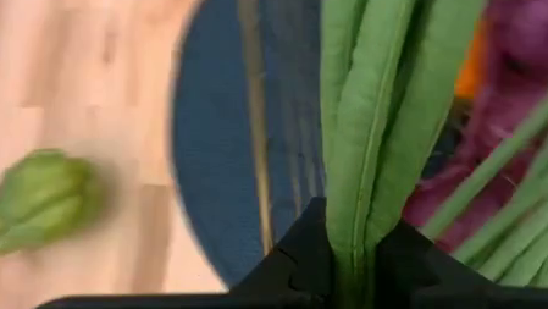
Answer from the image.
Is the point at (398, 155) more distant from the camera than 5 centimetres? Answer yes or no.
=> Yes
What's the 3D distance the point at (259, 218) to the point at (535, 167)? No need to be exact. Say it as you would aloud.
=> Eighteen centimetres
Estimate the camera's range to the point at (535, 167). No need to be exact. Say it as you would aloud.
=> Twenty-one centimetres
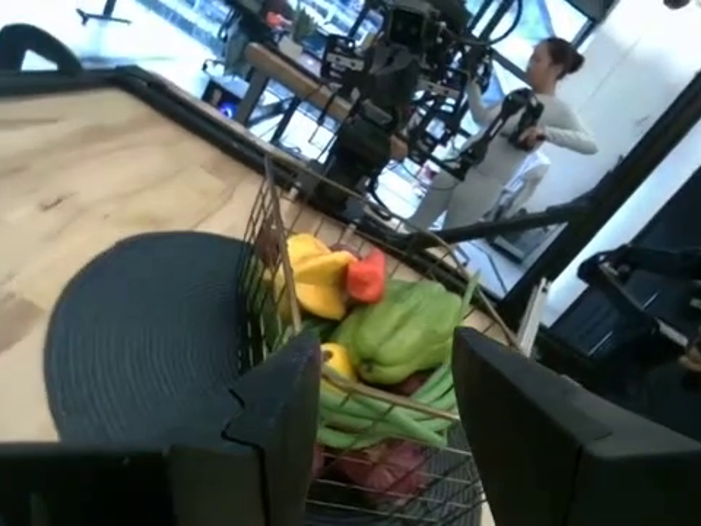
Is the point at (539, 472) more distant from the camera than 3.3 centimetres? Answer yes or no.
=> Yes
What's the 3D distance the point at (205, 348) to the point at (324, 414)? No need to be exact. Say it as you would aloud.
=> Fifteen centimetres
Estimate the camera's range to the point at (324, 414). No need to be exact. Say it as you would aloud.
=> Twenty-five centimetres
